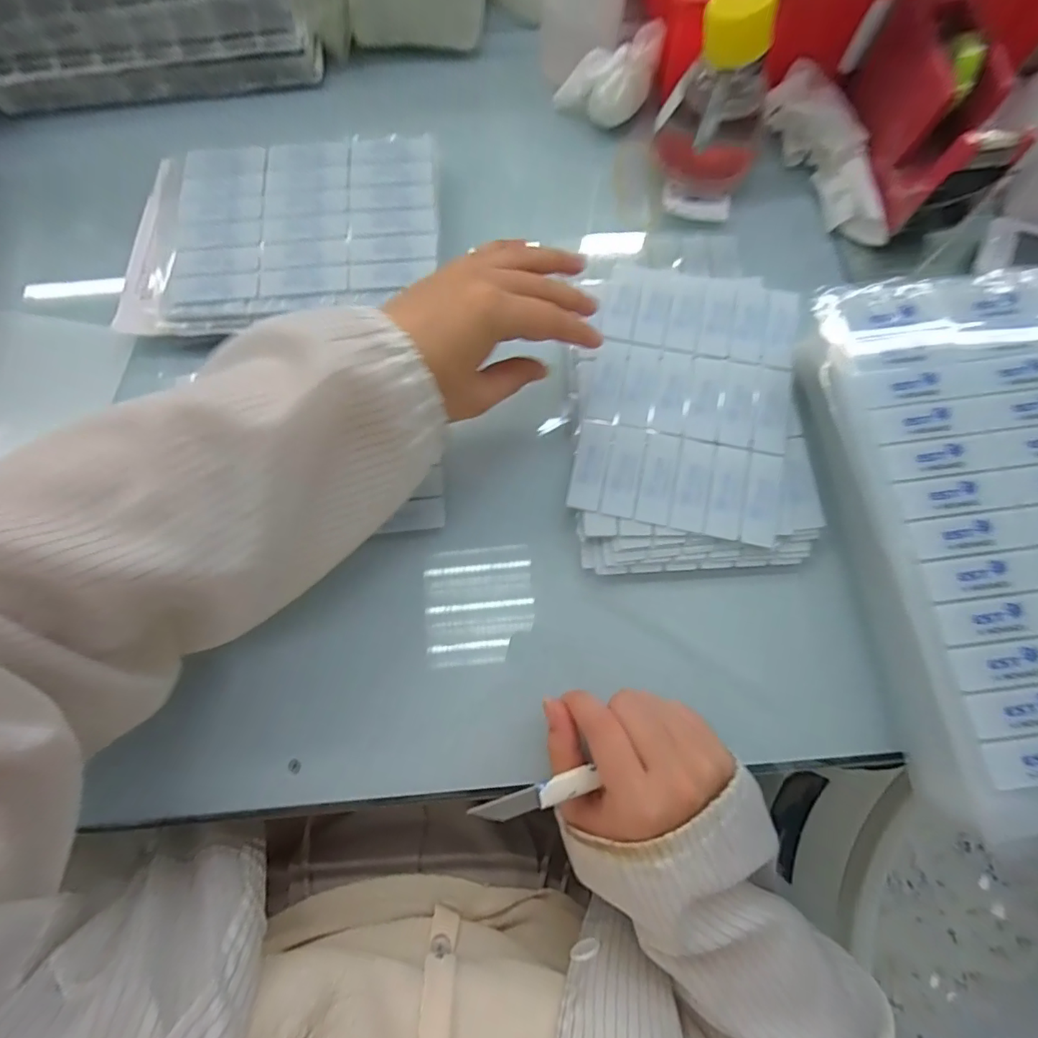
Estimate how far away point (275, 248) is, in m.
0.36
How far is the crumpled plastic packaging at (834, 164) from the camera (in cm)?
38.4
